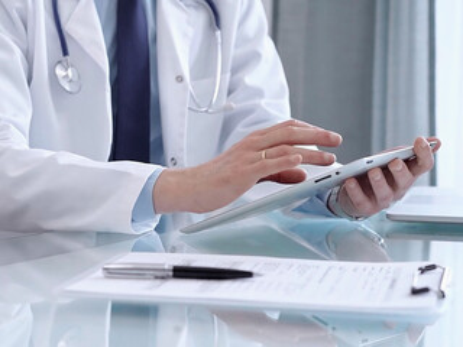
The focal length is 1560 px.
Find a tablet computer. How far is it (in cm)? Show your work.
Pixel: (301, 190)
Endpoints: (180, 230), (434, 143)
Apparent size = sqrt((434 - 180)^2 + (230 - 143)^2) = 268 px
Physical size: about 26.0 cm
Distance = focal length * physical size / apparent size = 1560 * 26.0 / 268 = 151.3 cm
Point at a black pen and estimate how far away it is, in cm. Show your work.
Pixel: (171, 272)
Endpoints: (103, 269), (253, 275)
Apparent size = sqrt((253 - 103)^2 + (275 - 269)^2) = 150 px
Physical size: about 12.2 cm
Distance = focal length * physical size / apparent size = 1560 * 12.2 / 150 = 126.9 cm
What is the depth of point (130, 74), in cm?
189.9
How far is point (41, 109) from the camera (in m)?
1.872
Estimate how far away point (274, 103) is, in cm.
200.0
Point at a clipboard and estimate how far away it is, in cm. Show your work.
Pixel: (287, 285)
Endpoints: (70, 285), (446, 291)
Apparent size = sqrt((446 - 70)^2 + (291 - 285)^2) = 376 px
Physical size: about 29.3 cm
Distance = focal length * physical size / apparent size = 1560 * 29.3 / 376 = 121.6 cm
